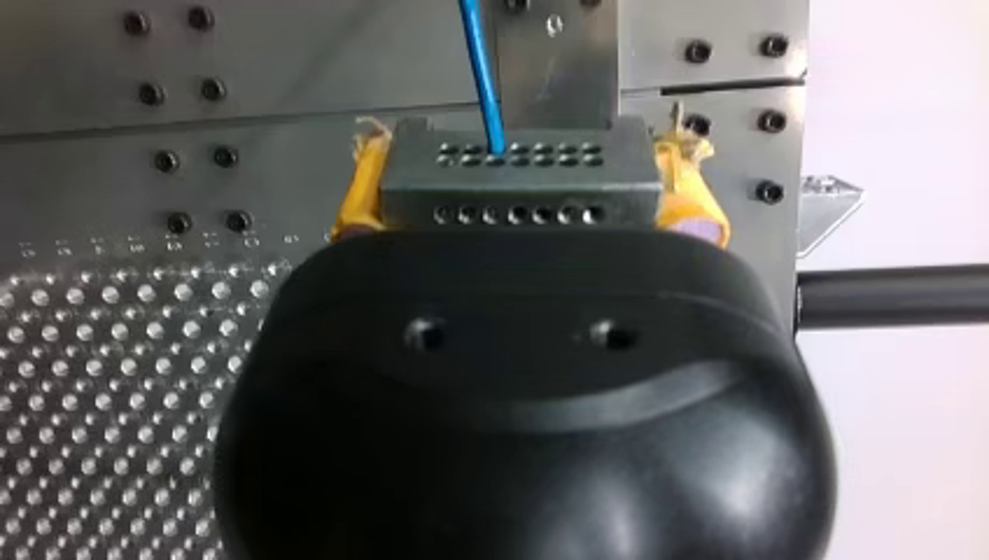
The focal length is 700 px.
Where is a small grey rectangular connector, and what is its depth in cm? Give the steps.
Location: (572, 178)
Edges: (386, 172), (658, 172)
Apparent size = 658 − 386 = 272 px
True size ≈ 4.8 cm
Distance = focal length × true size / apparent size = 700 × 4.8 / 272 = 12.4 cm
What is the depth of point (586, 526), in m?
0.066
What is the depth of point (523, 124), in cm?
30.5
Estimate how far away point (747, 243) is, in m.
0.313
